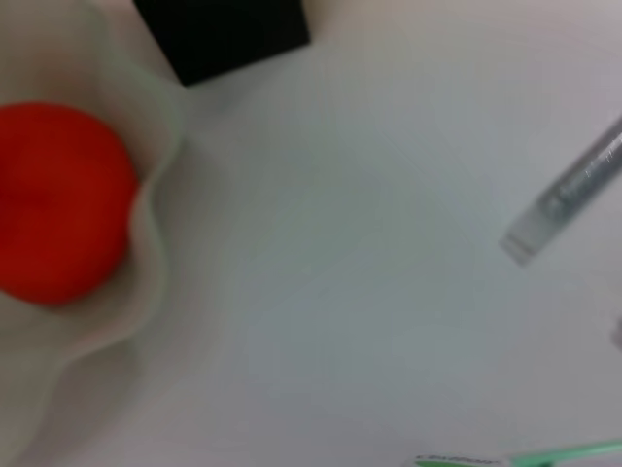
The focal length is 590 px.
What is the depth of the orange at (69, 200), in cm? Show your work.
Physical size: about 8.3 cm
Opposite edges: (69, 107), (69, 301)
Size in pixels = 301 - 107 = 194 px
Distance = focal length * physical size / size in pixels = 590 * 8.3 / 194 = 25.2 cm
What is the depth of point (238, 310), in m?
0.270
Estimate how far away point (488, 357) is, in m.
0.246
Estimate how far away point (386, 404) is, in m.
0.245
